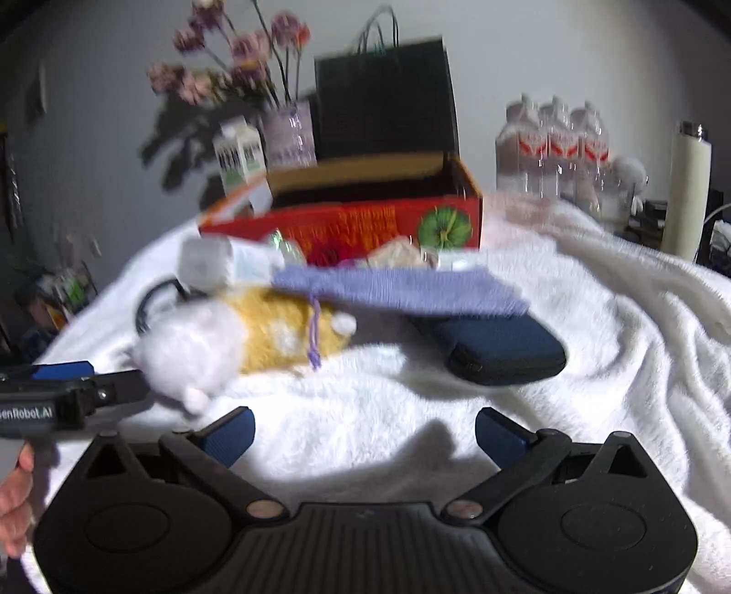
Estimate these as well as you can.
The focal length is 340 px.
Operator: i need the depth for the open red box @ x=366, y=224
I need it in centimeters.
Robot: 34.0 cm
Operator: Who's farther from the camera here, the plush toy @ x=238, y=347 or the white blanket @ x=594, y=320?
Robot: the white blanket
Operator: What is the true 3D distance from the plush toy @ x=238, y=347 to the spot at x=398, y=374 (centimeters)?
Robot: 9.2 cm
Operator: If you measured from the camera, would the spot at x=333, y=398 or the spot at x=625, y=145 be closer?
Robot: the spot at x=333, y=398
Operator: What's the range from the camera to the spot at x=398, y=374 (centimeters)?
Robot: 19.7 cm
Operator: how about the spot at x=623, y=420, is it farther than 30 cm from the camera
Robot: no
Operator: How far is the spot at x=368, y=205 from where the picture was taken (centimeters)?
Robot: 32.7 cm
